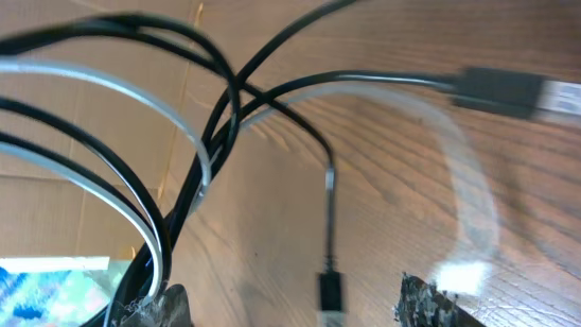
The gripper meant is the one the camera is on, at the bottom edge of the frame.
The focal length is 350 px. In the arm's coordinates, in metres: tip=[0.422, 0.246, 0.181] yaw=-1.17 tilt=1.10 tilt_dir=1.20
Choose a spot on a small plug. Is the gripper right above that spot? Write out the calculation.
Small plug: at (332, 319)
Where the gripper would land: (546, 295)
Error right in the picture ≈ -0.188 m
Error up in the picture ≈ -0.031 m
Picture right, in the arm's axes = (cos(yaw), sin(yaw)) = (cos(-1.17), sin(-1.17)) = (0.390, -0.921)
Picture up, in the arm's axes = (-sin(yaw), cos(yaw)) = (0.921, 0.390)
Move = error right × picture right + error up × picture up = -0.188 × (0.390, -0.921) + (-0.031) × (0.921, 0.390) = (-0.102, 0.161) m
Target = tip + move = (0.422, 0.246) + (-0.102, 0.161) = (0.320, 0.407) m
Length of the move = √((-0.102)² + 0.161²) = 0.191 m
Lined up (within 0.02 m)? 0.191 ≥ 0.02, so no
